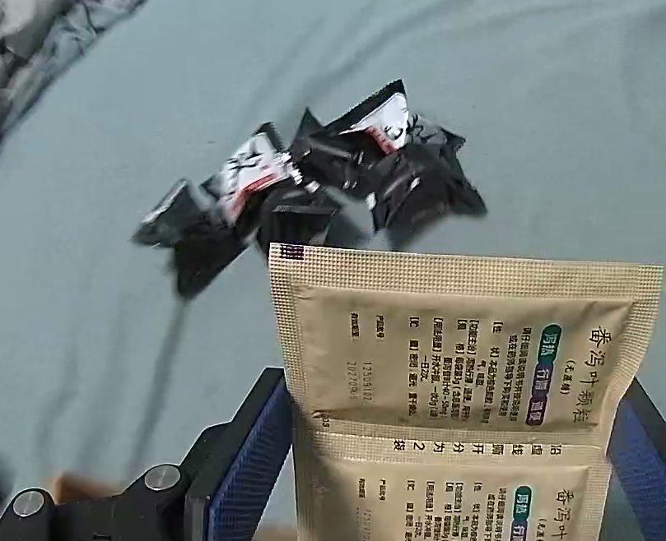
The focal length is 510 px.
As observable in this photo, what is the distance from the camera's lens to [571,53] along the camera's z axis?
1.013 feet

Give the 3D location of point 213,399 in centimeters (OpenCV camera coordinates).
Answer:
(-7.3, 7.5, 28.9)

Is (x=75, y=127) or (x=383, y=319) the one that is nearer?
(x=383, y=319)

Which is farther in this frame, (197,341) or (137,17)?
(137,17)

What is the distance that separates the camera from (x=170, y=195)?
0.333 meters

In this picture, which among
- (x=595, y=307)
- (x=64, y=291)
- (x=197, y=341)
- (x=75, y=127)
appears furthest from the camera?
(x=75, y=127)

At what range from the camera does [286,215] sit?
0.296 meters

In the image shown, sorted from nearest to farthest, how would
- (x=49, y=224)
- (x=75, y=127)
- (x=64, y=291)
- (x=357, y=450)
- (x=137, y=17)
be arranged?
1. (x=357, y=450)
2. (x=64, y=291)
3. (x=49, y=224)
4. (x=75, y=127)
5. (x=137, y=17)

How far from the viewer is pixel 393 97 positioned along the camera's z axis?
1.015 feet

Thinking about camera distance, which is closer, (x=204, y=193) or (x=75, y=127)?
(x=204, y=193)

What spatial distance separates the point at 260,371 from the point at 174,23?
478mm

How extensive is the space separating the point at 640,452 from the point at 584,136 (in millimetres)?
246

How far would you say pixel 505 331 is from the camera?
3.82 inches

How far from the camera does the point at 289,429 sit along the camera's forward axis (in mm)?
114

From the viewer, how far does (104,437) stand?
304 mm

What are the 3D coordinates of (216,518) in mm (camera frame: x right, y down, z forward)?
(-20, 40, 74)

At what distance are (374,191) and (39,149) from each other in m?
0.474

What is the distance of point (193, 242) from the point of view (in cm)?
32.0

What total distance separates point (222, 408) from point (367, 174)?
163mm

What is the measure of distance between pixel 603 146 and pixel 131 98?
460 millimetres

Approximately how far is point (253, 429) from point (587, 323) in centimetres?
7.0

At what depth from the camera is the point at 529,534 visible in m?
0.104

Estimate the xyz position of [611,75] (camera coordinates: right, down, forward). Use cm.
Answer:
(18.3, -13.4, 28.8)
